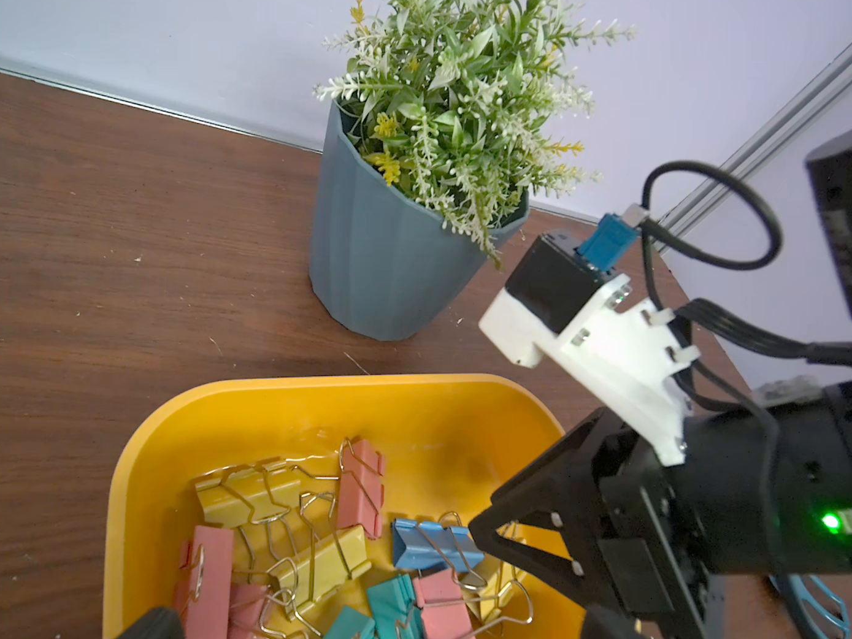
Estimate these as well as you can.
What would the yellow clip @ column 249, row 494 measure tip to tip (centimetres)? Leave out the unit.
5.2
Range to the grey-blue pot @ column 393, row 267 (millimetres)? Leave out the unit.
254
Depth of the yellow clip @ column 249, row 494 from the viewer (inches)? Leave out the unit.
8.7
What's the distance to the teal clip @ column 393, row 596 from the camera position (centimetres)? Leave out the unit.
22.2
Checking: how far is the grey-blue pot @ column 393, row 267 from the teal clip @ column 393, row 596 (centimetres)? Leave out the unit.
17.6
